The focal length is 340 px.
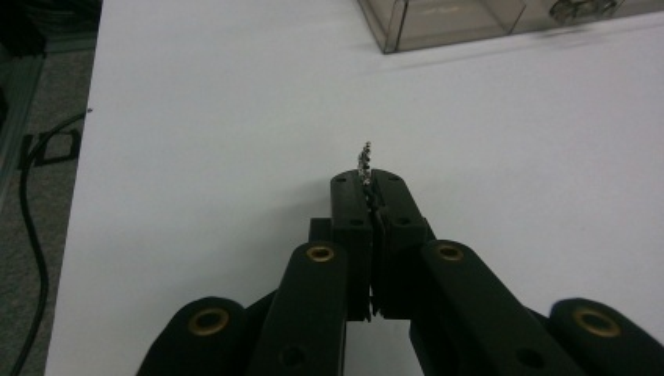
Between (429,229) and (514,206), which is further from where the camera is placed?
(514,206)

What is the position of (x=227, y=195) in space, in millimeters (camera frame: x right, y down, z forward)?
(-43, 3, 140)

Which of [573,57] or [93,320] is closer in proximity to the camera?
[93,320]

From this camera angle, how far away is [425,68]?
7.24 inches

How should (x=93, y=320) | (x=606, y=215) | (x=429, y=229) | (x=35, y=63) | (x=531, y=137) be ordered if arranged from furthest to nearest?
(x=35, y=63) > (x=531, y=137) > (x=606, y=215) > (x=93, y=320) > (x=429, y=229)

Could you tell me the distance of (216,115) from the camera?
0.161 metres

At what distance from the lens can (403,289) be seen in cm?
8.1

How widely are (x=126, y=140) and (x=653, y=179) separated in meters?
0.237

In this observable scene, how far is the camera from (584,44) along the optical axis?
199 mm

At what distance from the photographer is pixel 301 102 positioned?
167 mm

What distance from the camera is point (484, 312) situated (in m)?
0.056

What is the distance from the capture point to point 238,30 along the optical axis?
19.5 cm

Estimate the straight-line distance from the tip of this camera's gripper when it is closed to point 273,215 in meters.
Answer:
0.040

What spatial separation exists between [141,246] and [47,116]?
1.151m

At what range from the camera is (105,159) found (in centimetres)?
14.6

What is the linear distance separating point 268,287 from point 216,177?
5.3cm

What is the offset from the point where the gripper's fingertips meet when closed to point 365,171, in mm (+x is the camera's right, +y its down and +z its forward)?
(2, -13, 4)

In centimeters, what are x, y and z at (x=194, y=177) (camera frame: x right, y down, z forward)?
(-5.8, -0.4, 14.3)

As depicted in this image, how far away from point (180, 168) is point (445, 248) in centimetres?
11.6

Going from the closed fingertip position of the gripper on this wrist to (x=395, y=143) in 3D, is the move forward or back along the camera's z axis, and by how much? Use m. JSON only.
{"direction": "forward", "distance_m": 0.043}

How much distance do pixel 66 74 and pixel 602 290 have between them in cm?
137.6

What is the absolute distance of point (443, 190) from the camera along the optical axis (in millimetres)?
144

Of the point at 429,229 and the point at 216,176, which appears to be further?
the point at 216,176

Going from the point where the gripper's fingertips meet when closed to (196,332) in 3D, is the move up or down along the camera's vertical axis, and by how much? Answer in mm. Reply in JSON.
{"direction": "down", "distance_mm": 16}

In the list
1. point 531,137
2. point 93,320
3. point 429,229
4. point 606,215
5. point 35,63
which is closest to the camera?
point 429,229

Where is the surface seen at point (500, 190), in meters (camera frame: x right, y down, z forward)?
(0.072, 0.001, 0.145)
